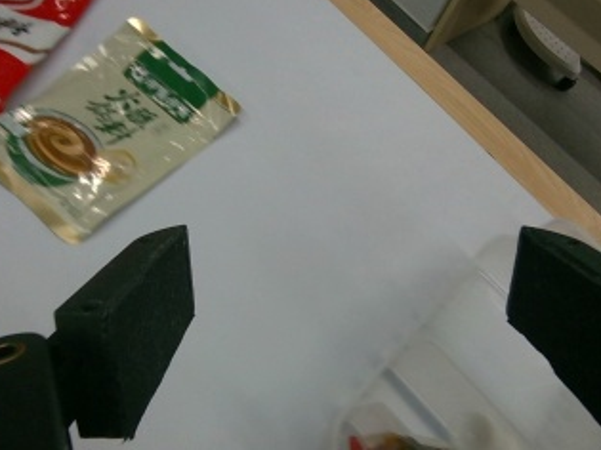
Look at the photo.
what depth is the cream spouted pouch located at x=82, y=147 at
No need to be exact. About 12 in
